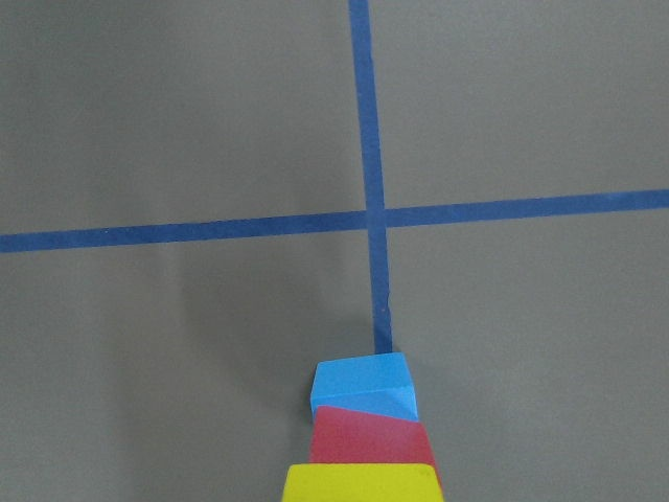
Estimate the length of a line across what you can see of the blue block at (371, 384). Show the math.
Real size ≈ 5.0 cm
Edge pixels: (313, 381), (413, 387)
Apparent size = sqrt((413 - 313)^2 + (387 - 381)^2) = 100 px
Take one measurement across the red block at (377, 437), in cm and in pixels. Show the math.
Real size ≈ 4.7 cm
Edge pixels: (314, 434), (428, 440)
Apparent size = sqrt((428 - 314)^2 + (440 - 434)^2) = 114 px
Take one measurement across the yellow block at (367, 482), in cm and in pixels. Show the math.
Real size ≈ 4.9 cm
Edge pixels: (286, 482), (437, 482)
Apparent size = 437 - 286 = 151 px
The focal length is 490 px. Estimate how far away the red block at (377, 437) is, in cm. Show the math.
Depth = focal length * real size / apparent size = 490 * 4.7 / 114 = 20.2 cm
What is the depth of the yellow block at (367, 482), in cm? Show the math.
Depth = focal length * real size / apparent size = 490 * 4.9 / 151 = 15.9 cm
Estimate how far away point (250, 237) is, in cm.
26.4
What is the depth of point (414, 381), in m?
0.272
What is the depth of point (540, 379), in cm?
27.0
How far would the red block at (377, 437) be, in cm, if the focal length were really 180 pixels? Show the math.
Depth = focal length * real size / apparent size = 180 * 4.7 / 114 = 7.4 cm
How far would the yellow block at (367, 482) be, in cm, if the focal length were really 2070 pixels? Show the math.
Depth = focal length * real size / apparent size = 2070 * 4.9 / 151 = 67.2 cm
